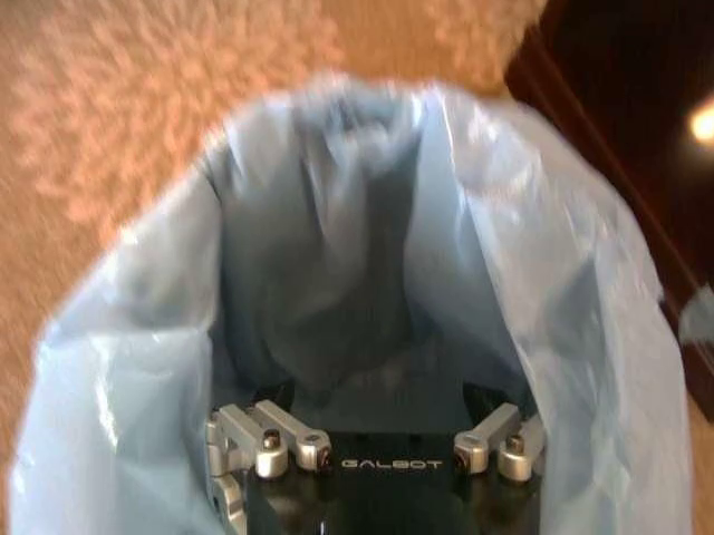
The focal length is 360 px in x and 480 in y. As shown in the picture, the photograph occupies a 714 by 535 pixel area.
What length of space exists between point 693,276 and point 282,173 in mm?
469

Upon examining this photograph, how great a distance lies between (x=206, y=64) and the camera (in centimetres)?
52.5

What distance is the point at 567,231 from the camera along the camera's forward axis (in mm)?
149

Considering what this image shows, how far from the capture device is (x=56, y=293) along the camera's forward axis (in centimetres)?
40.0

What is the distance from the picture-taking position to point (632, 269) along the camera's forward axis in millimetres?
142

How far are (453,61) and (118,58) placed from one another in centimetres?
49.7

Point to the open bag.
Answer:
[369, 278]

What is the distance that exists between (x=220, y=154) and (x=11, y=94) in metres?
0.504

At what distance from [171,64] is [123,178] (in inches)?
6.03

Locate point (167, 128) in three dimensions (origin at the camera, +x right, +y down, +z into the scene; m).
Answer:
(-0.259, -0.144, 0.482)

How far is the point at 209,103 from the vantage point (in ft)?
1.651

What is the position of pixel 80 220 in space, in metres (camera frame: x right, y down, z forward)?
(-0.335, -0.047, 0.429)

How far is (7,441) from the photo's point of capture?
35.1 cm

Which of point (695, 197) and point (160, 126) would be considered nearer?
point (695, 197)

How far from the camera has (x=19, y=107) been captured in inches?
18.42

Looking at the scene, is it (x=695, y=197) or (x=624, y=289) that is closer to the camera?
(x=624, y=289)

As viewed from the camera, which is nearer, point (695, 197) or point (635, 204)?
point (695, 197)

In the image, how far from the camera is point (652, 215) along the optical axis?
43.1 cm
